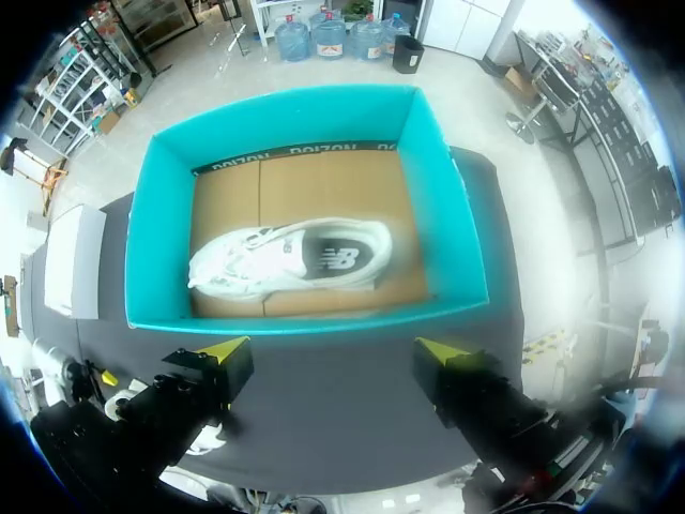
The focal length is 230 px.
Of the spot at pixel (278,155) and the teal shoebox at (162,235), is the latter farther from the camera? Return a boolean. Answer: False
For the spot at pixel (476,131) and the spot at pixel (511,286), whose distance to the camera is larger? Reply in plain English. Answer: Comparing the spot at pixel (511,286) and the spot at pixel (476,131), the more distant object is the spot at pixel (476,131).
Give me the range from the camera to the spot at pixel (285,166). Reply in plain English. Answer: The spot at pixel (285,166) is at a depth of 364 mm.
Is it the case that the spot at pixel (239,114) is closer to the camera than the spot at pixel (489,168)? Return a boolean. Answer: True
